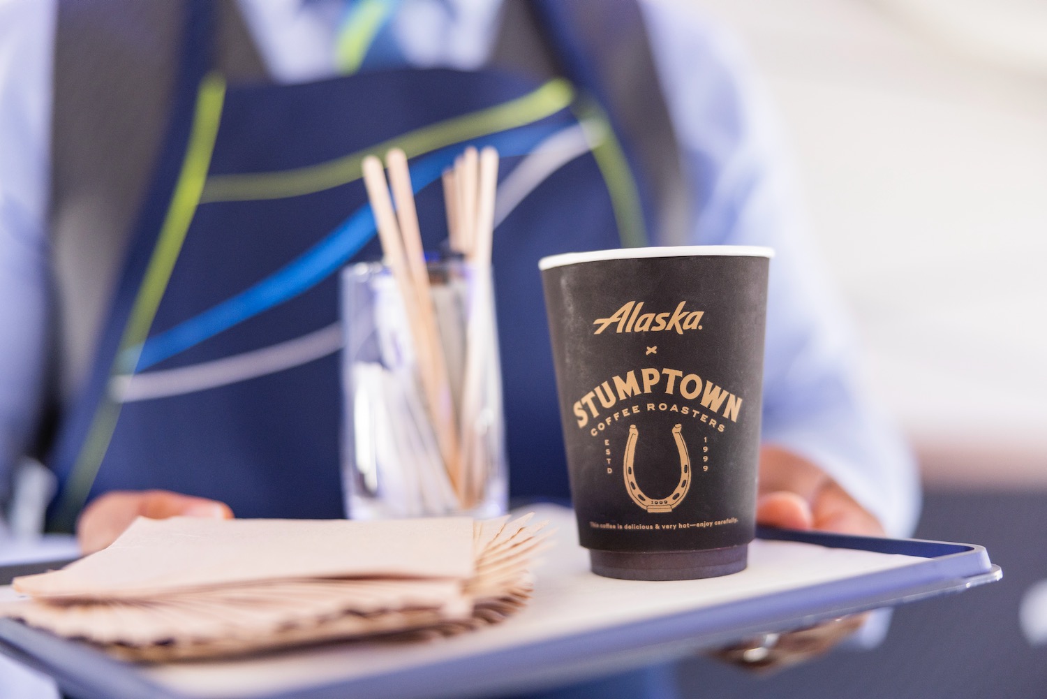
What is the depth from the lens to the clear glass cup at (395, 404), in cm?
50.2
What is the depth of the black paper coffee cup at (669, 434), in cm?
35.0
